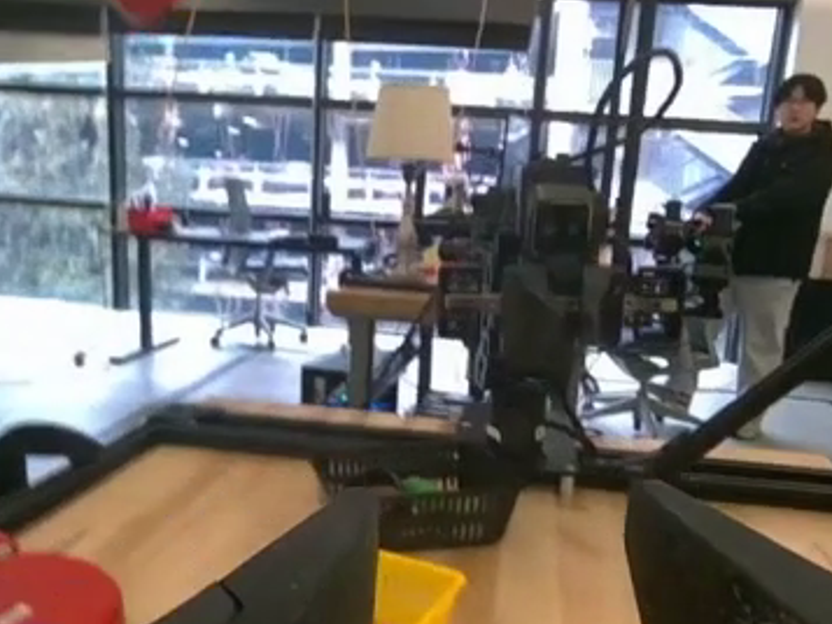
The lateral correction needed for the yellow tray located at (420, 585) is to the left.
The forward offset of the yellow tray located at (420, 585) from the gripper's fingertips along the gripper's pointing direction is 268 mm.
Aligning the fingers with the yellow tray located at (420, 585), as seen in the wrist camera, takes a vertical move of 200 mm down.
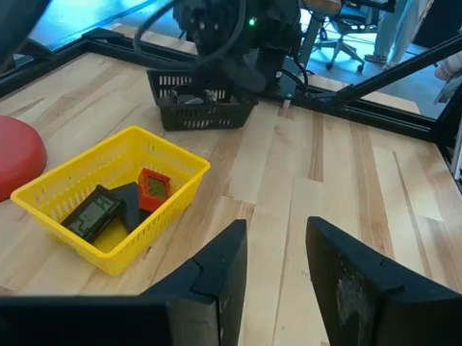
The lateral correction needed for the yellow tray located at (109, 164) is to the left.
The forward offset of the black basket located at (224, 114) from the gripper's fingertips along the gripper's pointing direction is 392 mm.
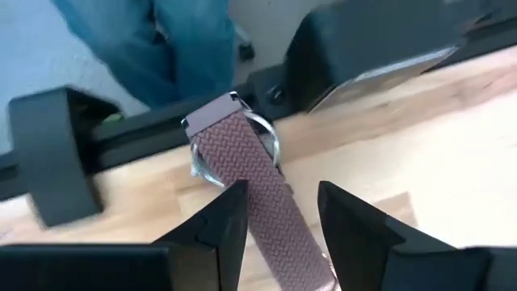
The lateral correction needed for the braided brown strap located at (230, 146) is to the left.
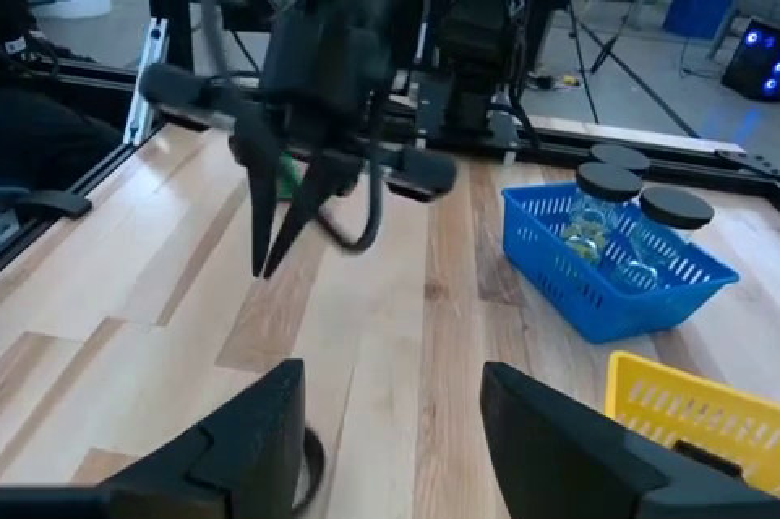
The lateral correction needed for the blue tray located at (608, 313) is to the right.
